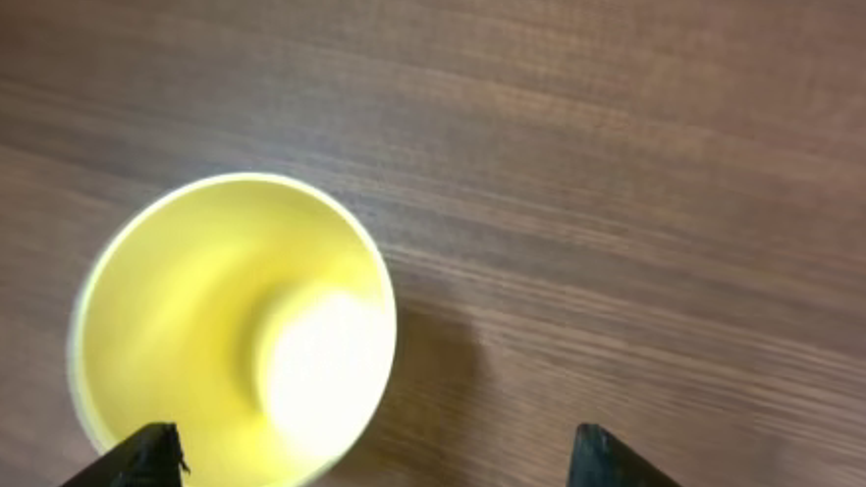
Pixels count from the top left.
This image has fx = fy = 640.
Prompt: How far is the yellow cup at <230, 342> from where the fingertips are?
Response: 132 millimeters

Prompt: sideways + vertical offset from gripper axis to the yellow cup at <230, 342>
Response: 50 millimeters to the left, 58 millimeters down

